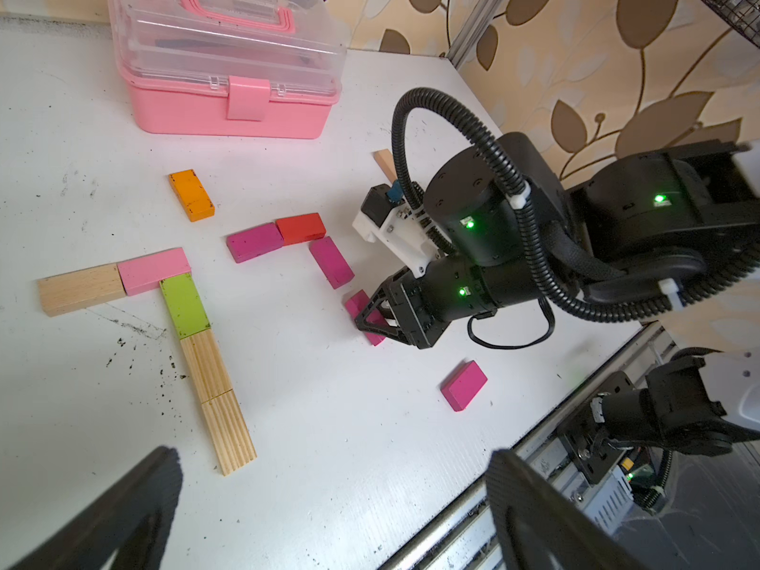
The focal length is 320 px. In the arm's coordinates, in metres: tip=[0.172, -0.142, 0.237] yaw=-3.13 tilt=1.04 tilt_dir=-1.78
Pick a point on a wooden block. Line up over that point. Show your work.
Wooden block: at (78, 289)
Spot straight below the gripper: (245, 476)
Error right in the picture ≈ -0.164 m
Error up in the picture ≈ 0.135 m
Picture right, in the arm's axes = (cos(yaw), sin(yaw)) = (cos(-3.13), sin(-3.13)) = (-1.000, -0.012)
Picture up, in the arm's axes = (-sin(yaw), cos(yaw)) = (0.012, -1.000)
Move = error right * picture right + error up * picture up = -0.164 * (-1.000, -0.012) + 0.135 * (0.012, -1.000) = (0.166, -0.133) m
Target = tip + move = (0.172, -0.142) + (0.166, -0.133) = (0.338, -0.275) m
Length of the move = sqrt(0.166^2 + (-0.133)^2) = 0.213 m
Already lined up (within 0.02 m)? 0.213 >= 0.02, so no
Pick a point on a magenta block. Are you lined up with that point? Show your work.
Magenta block: at (259, 240)
Spot straight below the gripper: (245, 476)
Error right in the picture ≈ -0.016 m (measured parallel to the ground, though from here the point appears right of the landing spot)
Error up in the picture ≈ 0.221 m
Picture right, in the arm's axes = (cos(yaw), sin(yaw)) = (cos(-3.13), sin(-3.13)) = (-1.000, -0.012)
Picture up, in the arm's axes = (-sin(yaw), cos(yaw)) = (0.012, -1.000)
Move = error right * picture right + error up * picture up = -0.016 * (-1.000, -0.012) + 0.221 * (0.012, -1.000) = (0.019, -0.221) m
Target = tip + move = (0.172, -0.142) + (0.019, -0.221) = (0.191, -0.363) m
Length of the move = sqrt(0.019^2 + (-0.221)^2) = 0.222 m
Lined up (within 0.02 m)? 0.222 >= 0.02, so no
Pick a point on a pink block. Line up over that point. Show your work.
Pink block: at (142, 271)
Spot straight below the gripper: (245, 476)
Error right in the picture ≈ -0.121 m
Error up in the picture ≈ 0.160 m
Picture right, in the arm's axes = (cos(yaw), sin(yaw)) = (cos(-3.13), sin(-3.13)) = (-1.000, -0.012)
Picture up, in the arm's axes = (-sin(yaw), cos(yaw)) = (0.012, -1.000)
Move = error right * picture right + error up * picture up = -0.121 * (-1.000, -0.012) + 0.160 * (0.012, -1.000) = (0.123, -0.159) m
Target = tip + move = (0.172, -0.142) + (0.123, -0.159) = (0.295, -0.301) m
Length of the move = sqrt(0.123^2 + (-0.159)^2) = 0.201 m
Already lined up (within 0.02 m)? 0.201 >= 0.02, so no
